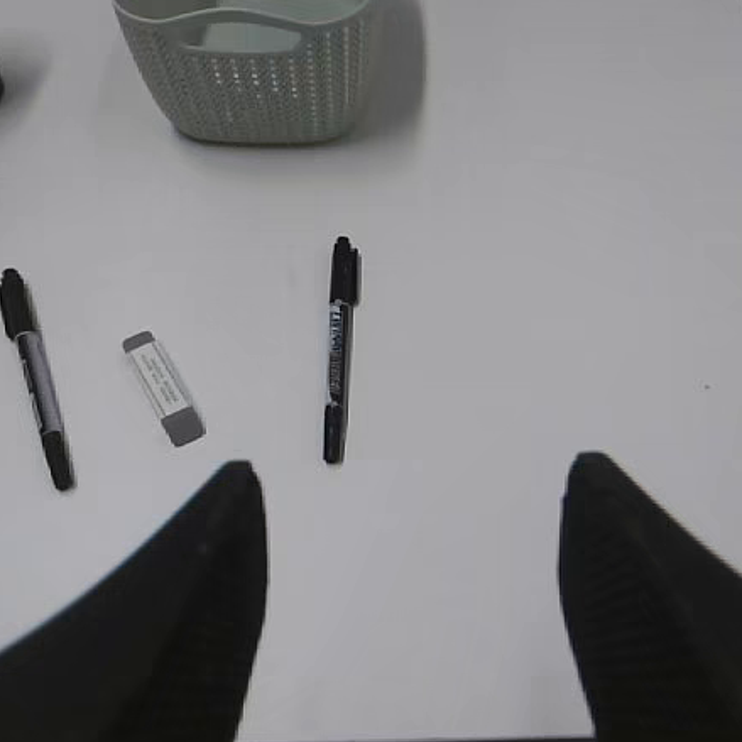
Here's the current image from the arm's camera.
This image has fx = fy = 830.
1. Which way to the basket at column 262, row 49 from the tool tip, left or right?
left
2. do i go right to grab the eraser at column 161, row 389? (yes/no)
no
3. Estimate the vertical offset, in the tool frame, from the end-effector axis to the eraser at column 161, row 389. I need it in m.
0.105 down
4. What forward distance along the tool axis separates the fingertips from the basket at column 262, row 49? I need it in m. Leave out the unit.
0.392
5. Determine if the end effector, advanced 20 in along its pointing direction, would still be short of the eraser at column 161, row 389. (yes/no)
no
